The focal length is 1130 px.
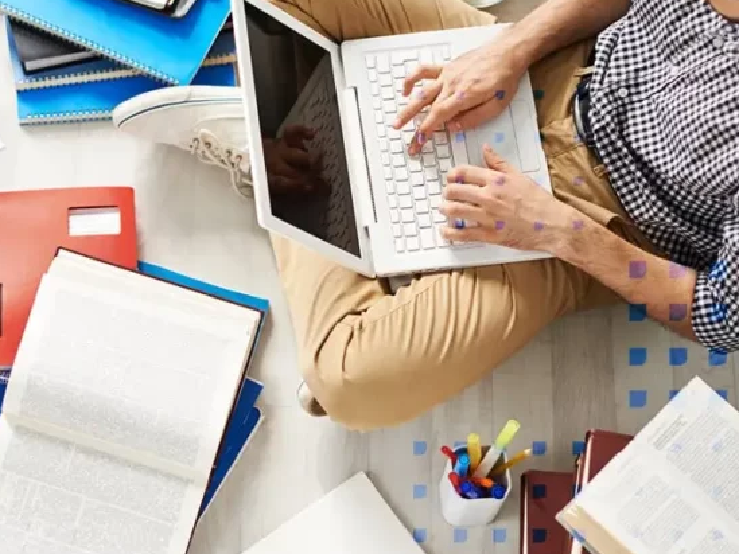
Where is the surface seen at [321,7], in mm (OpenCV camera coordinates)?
(-68, -377, 1581)

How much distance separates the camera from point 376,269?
149 cm

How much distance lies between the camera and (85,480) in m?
1.59

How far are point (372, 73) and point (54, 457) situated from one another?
710mm

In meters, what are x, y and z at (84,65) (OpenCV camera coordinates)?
(-0.45, -0.33, 1.75)

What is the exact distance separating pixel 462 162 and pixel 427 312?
0.21 meters

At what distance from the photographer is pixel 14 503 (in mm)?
1583

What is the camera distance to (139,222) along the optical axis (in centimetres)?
176

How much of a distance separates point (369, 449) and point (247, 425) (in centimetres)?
19

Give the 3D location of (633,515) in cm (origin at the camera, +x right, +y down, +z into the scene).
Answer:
(32, 29, 141)

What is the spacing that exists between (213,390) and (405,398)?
28 centimetres

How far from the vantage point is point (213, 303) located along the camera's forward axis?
164 centimetres

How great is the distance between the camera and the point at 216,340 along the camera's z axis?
163 centimetres

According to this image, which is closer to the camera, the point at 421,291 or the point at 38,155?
the point at 421,291

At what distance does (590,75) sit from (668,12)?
179 mm

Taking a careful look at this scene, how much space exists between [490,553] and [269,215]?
65 centimetres

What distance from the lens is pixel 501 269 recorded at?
1.51 metres

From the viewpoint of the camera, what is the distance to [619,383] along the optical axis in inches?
69.3

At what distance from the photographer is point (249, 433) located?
166cm
